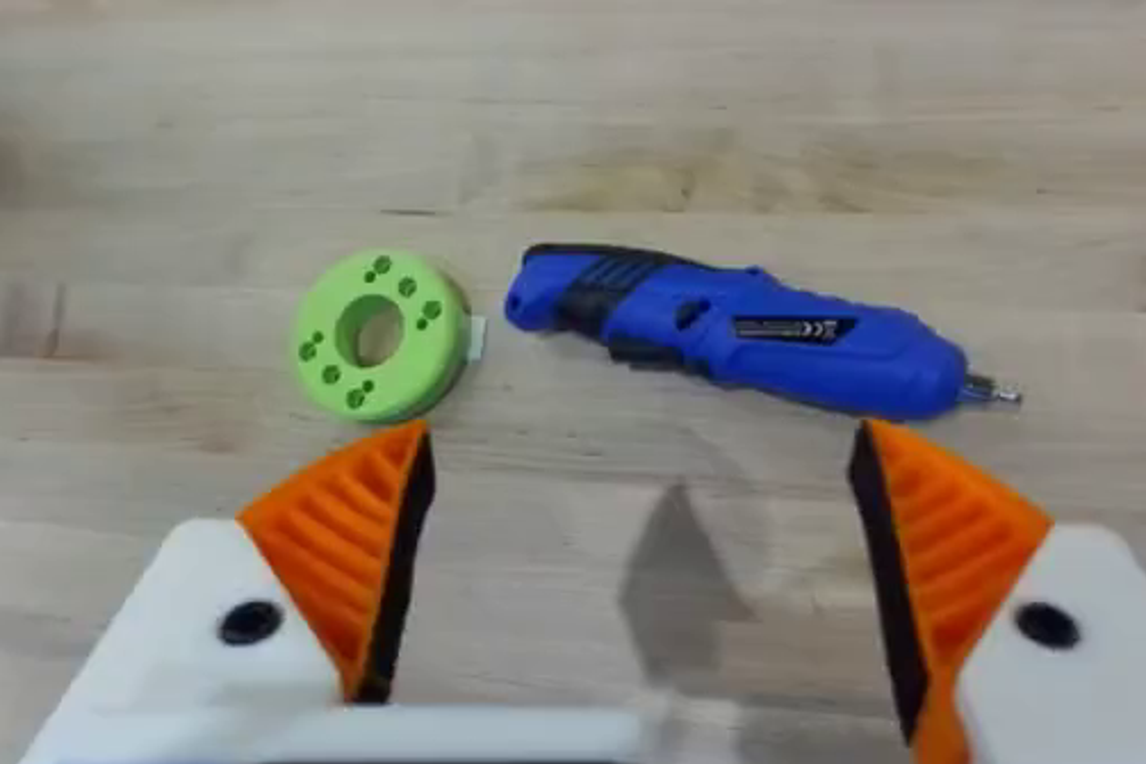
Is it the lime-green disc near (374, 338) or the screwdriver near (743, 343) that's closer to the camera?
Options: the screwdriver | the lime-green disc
the screwdriver
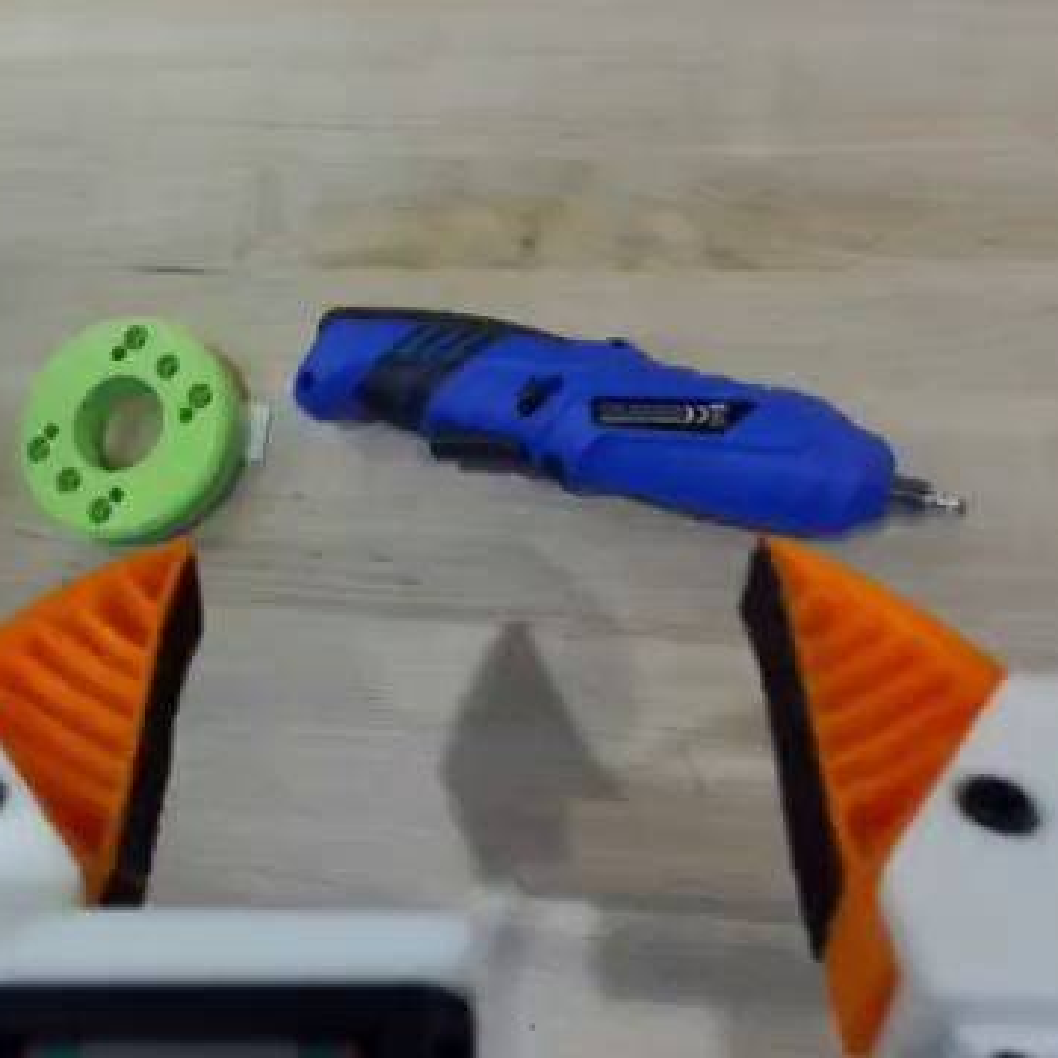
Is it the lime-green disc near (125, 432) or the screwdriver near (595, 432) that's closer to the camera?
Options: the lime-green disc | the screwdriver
the screwdriver
